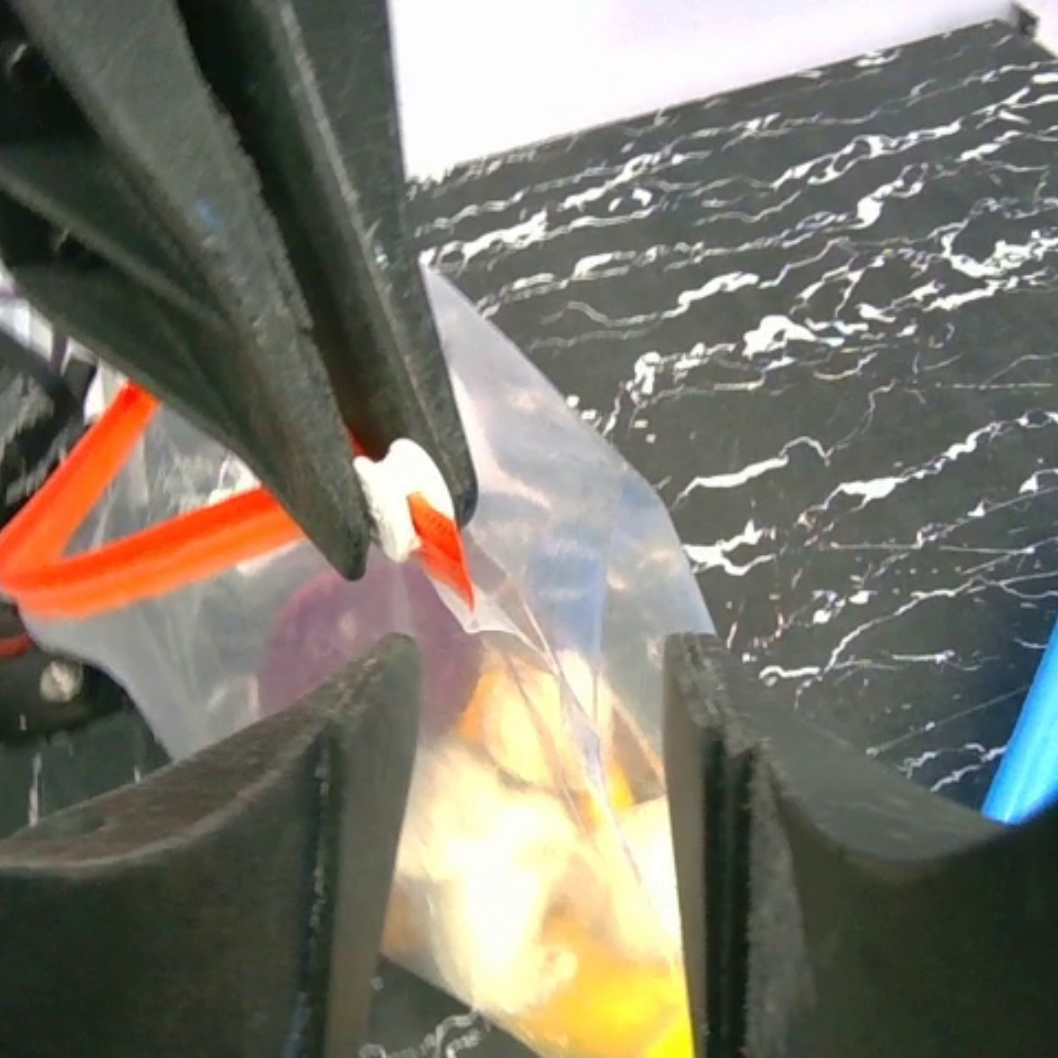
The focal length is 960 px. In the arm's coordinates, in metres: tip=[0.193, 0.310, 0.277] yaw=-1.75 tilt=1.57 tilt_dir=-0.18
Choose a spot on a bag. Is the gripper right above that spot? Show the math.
Bag: at (159, 571)
Where the gripper would land: (615, 1033)
Offset right in the image ≈ -0.066 m
Offset up in the image ≈ 0.020 m
Image right, in the arm's axes = (cos(yaw), sin(yaw)) = (cos(-1.75), sin(-1.75)) = (-0.178, -0.984)
Image up, in the arm's axes = (-sin(yaw), cos(yaw)) = (0.984, -0.178)
Move = offset right × image right + offset up × image up = -0.066 × (-0.178, -0.984) + 0.020 × (0.984, -0.178) = (0.031, 0.061) m
Goal = tip + move = (0.193, 0.310) + (0.031, 0.061) = (0.224, 0.371) m
Distance to move = √(0.031² + 0.061²) = 0.068 m
Lined up (within 0.02 m)? 0.068 ≥ 0.02, so no
